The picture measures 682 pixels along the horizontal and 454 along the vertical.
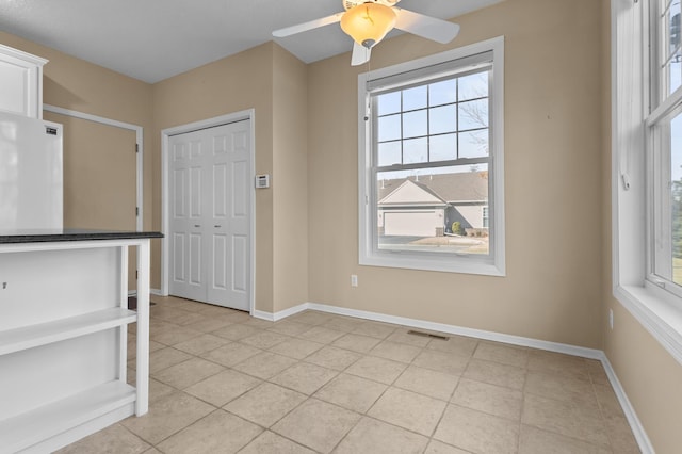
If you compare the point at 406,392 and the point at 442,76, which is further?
the point at 442,76

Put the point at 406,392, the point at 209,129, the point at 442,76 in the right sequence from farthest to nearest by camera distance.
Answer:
the point at 209,129 → the point at 442,76 → the point at 406,392

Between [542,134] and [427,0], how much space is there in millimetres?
1430

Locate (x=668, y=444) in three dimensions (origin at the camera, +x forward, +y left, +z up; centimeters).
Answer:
(120, -121, -80)

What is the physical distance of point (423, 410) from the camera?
1.75 m

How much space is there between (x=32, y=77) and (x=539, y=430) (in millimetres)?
4677

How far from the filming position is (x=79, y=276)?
1.63 meters

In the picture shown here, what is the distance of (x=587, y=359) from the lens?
2.37m

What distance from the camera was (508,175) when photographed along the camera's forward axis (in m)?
2.67

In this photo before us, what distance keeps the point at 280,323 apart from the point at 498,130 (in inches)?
104

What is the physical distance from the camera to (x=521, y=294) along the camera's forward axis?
104 inches

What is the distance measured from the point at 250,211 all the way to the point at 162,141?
6.13 ft

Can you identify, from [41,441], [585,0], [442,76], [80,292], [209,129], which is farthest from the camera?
[209,129]

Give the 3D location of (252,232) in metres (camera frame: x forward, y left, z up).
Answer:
(3.47, 0.95, -0.06)

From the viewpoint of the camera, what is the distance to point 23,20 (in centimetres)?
299

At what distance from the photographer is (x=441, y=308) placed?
9.78 feet

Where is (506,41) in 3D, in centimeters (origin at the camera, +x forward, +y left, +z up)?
(267, -136, 152)

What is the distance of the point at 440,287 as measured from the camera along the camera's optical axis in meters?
2.99

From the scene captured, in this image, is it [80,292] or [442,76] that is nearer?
[80,292]

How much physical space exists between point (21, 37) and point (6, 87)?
86 cm

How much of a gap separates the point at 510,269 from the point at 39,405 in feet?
10.0

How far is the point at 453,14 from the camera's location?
285 cm
